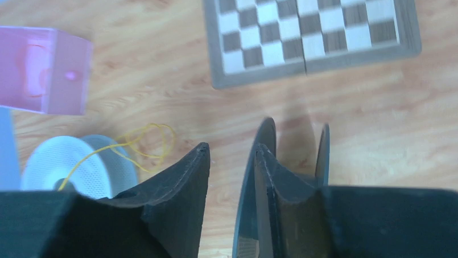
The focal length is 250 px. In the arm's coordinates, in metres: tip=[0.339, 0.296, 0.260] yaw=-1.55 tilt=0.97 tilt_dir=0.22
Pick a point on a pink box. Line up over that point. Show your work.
Pink box: at (50, 72)
Spot straight below the gripper: (280, 141)
Error right in the image ~ -0.378 m
Error up in the image ~ 0.120 m
Image right, in the arm's axes = (cos(yaw), sin(yaw)) = (cos(-1.55), sin(-1.55)) = (0.021, -1.000)
Image up, in the arm's axes = (-sin(yaw), cos(yaw)) = (1.000, 0.021)
Move = error right * image right + error up * image up = -0.378 * (0.021, -1.000) + 0.120 * (1.000, 0.021) = (0.112, 0.381) m
New position = tip + move = (0.339, 0.296) + (0.112, 0.381) = (0.451, 0.677) m
Distance to move = sqrt(0.112**2 + 0.381**2) = 0.397 m
Lined up to begin with (within 0.02 m)? 0.397 >= 0.02, so no
